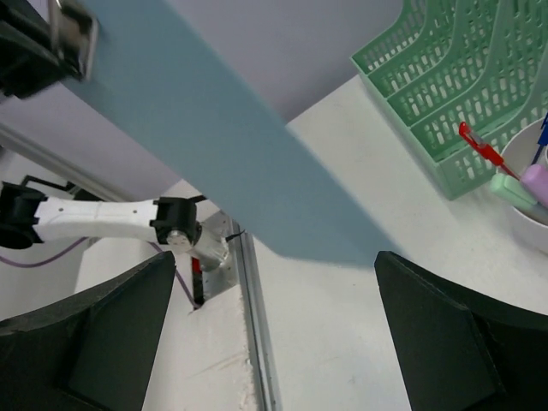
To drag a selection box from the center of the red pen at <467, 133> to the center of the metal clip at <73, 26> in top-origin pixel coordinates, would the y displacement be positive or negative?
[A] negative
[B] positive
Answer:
[A]
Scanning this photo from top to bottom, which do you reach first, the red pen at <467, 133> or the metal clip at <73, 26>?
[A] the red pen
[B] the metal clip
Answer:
[B]
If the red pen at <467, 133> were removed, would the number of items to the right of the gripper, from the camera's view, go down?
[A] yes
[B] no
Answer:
[A]
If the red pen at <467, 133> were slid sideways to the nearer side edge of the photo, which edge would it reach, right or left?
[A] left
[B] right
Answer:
[B]
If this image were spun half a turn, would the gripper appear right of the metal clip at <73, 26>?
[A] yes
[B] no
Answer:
[B]
